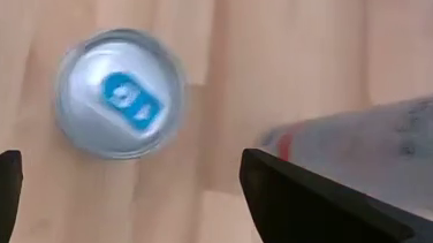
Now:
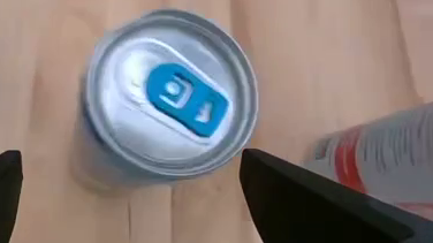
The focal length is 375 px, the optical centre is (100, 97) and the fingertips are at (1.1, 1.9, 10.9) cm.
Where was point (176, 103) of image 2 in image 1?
[123, 103]
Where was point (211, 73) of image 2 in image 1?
[154, 81]
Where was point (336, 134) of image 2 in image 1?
[284, 126]
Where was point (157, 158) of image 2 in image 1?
[103, 144]
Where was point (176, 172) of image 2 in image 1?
[118, 154]
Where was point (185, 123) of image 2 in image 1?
[128, 120]
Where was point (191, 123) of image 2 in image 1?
[132, 120]
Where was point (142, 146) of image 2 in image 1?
[93, 135]
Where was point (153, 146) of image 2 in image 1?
[101, 135]
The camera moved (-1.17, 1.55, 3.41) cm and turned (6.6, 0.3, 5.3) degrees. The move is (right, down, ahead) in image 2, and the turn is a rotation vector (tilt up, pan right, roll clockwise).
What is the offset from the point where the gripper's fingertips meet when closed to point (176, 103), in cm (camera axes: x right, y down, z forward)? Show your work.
Same point in image 1: (123, 103)
Lens distortion: small
Corrected for the turn = (123, 103) rotated by (-6.6, -0.3, -5.3) degrees = (124, 144)
Disparity in x = 124 − 176 = -52 px
Pixels from centre = 124 − 100 = 24 px
Depth = (focal length × move right − pixels from centre × move ahead) ÷ disparity = (375 × (-1.17) − 24 × 3.41) ÷ (-52) = (-438.75 − 81.84) ÷ (-52) = -520.59 ÷ (-52) = 10.0 cm
Right of the camera = (x − centre x) × depth ÷ focal length = (176 − 100) × 10.0 ÷ 375 = 2.0 cm
Down from the camera = (y − centre y) × depth ÷ focal length = (103 − 97) × 10.0 ÷ 375 = 0.2 cm
Offset = (right, down, depth) − fingertips = (2.0, 0.2, 10.0) − (1.1, 1.9, 10.9) = (0.9, -1.7, -0.9) cm
Between the fingers? no
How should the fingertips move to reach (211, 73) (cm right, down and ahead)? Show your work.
Same point in image 1: (154, 81)
Lens distortion: small
Corrected for the turn = (154, 81) rotated by (-6.6, -0.3, -5.3) degrees = (152, 119)
Disparity in x = 152 − 211 = -59 px
Pixels from centre = 152 − 100 = 52 px
Depth = (focal length × move right − pixels from centre × move ahead) ÷ disparity = (375 × (-1.17) − 52 × 3.41) ÷ (-59) = (-438.75 − 177.32) ÷ (-59) = -616.07 ÷ (-59) = 10.4 cm
Right of the camera = (x − centre x) × depth ÷ focal length = (211 − 100) × 10.4 ÷ 375 = 3.1 cm
Down from the camera = (y − centre y) × depth ÷ focal length = (73 − 97) × 10.4 ÷ 375 = -0.7 cm
Offset = (right, down, depth) − fingertips = (3.1, -0.7, 10.4) − (1.1, 1.9, 10.9) = (2.0, -2.6, -0.5) cm
Between the fingers? no
